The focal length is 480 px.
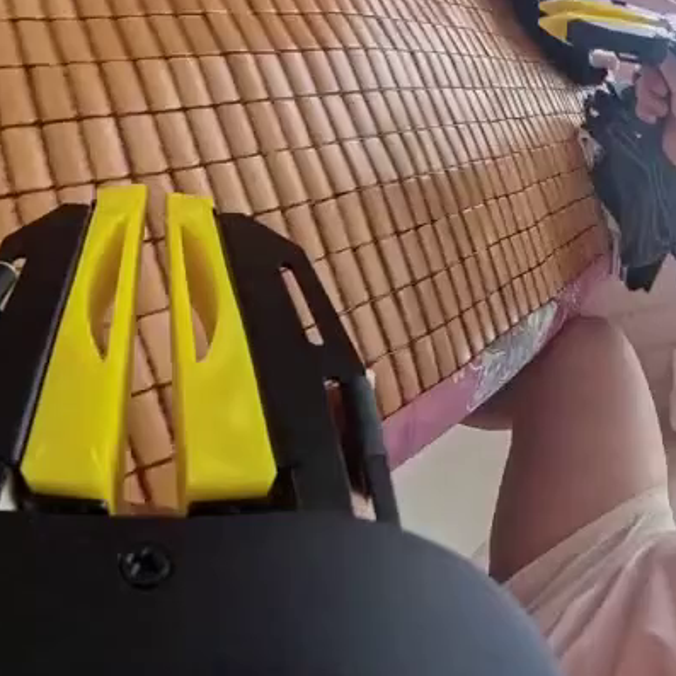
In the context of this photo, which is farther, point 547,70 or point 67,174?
point 547,70

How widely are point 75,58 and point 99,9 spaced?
0.049m

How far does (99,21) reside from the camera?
0.239 meters

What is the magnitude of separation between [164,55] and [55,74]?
8.2 centimetres

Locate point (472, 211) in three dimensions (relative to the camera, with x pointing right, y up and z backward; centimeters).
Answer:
(14.0, 11.7, -47.9)

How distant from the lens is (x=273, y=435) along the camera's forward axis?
0.245 ft

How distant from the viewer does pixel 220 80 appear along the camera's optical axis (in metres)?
0.299

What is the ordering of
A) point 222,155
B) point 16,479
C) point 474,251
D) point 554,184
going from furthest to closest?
point 554,184
point 474,251
point 222,155
point 16,479

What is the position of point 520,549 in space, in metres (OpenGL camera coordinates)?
(0.209, -0.235, -0.516)

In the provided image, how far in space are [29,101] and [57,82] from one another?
0.023 m

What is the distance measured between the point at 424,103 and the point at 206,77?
244mm

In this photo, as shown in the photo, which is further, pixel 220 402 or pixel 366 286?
pixel 366 286

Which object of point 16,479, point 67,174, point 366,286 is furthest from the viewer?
point 366,286

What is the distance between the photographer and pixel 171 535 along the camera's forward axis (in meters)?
0.056

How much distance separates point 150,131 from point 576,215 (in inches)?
23.97

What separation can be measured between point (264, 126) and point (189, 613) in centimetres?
32.8

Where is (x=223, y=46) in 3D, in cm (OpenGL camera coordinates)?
(-7.5, 21.4, -30.3)

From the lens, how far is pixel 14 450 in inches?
2.32

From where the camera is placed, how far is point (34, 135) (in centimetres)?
21.5

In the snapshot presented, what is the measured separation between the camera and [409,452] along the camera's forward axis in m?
0.412

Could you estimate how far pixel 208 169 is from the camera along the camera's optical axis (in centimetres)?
28.9

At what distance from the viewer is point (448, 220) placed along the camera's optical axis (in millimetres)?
450

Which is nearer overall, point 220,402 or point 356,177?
point 220,402
